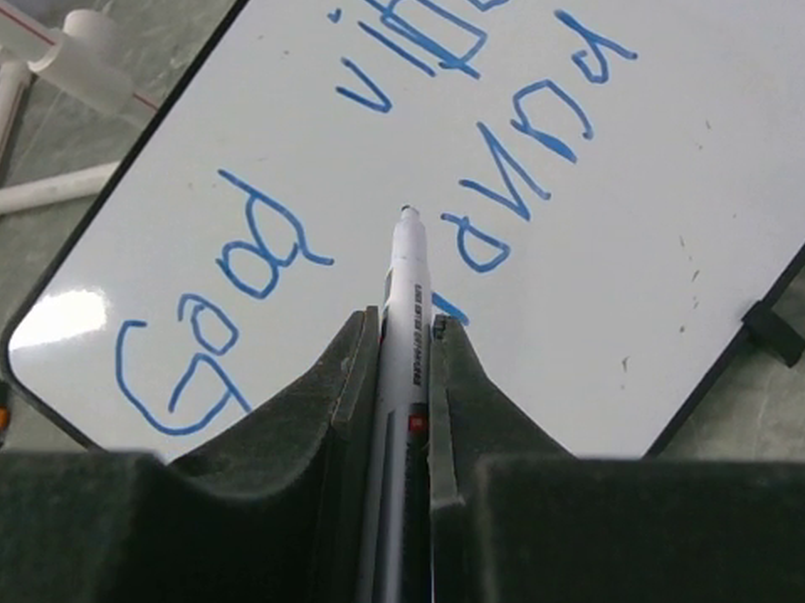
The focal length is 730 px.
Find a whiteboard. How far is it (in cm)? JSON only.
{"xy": [550, 44], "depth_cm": 35.4}
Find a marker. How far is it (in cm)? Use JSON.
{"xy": [390, 592], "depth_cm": 8.6}
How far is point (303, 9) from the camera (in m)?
0.366
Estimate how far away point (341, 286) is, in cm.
36.2
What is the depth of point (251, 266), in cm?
36.6
